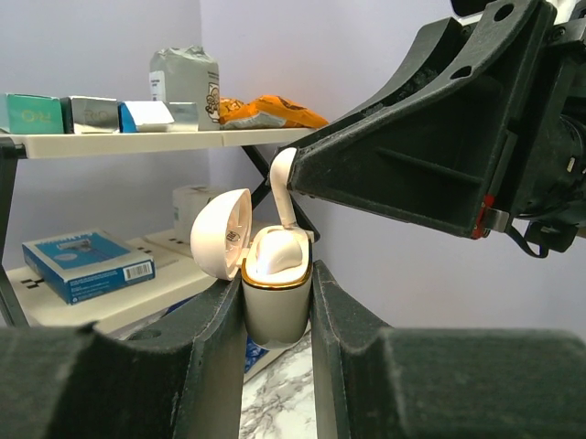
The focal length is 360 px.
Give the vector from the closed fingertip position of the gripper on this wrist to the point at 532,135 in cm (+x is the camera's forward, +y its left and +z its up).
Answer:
(0.2, -10.7, 5.6)

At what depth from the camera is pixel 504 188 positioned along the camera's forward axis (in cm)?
15.9

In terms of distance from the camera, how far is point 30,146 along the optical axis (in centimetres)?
32.1

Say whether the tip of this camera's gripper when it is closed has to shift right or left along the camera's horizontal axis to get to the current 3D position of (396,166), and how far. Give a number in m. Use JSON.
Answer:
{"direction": "right", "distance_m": 0.047}

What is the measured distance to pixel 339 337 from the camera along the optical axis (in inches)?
2.84

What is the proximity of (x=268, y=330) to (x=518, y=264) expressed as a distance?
65.8cm

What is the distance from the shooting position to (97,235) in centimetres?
59.5

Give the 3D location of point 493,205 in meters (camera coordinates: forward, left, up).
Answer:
(0.160, -0.089, 0.008)

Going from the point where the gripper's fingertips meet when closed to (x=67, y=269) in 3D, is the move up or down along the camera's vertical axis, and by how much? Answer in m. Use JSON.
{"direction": "down", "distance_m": 0.040}

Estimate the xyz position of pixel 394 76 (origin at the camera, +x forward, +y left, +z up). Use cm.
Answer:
(18.3, -5.1, 7.6)

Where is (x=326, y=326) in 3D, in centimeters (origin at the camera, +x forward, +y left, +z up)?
(8.1, -0.7, -2.3)

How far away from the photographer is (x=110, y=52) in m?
0.716

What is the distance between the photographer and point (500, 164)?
0.153 meters

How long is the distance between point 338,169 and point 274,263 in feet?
0.155

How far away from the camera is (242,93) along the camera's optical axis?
845 millimetres

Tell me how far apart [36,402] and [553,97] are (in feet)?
0.615

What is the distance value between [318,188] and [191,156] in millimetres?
792

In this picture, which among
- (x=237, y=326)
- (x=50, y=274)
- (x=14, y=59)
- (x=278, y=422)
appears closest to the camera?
(x=237, y=326)

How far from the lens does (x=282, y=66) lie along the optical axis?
30.61 inches

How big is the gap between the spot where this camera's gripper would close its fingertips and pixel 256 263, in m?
0.037

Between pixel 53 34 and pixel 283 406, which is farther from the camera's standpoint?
pixel 53 34

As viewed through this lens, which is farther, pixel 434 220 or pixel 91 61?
pixel 91 61

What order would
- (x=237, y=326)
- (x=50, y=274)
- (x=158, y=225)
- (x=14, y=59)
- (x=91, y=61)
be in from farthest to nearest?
(x=158, y=225) > (x=91, y=61) > (x=14, y=59) > (x=50, y=274) > (x=237, y=326)

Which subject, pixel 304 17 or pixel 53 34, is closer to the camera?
pixel 53 34

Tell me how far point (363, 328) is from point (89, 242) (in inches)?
23.36

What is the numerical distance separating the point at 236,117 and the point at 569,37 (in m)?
0.523

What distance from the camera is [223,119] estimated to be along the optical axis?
2.074 ft
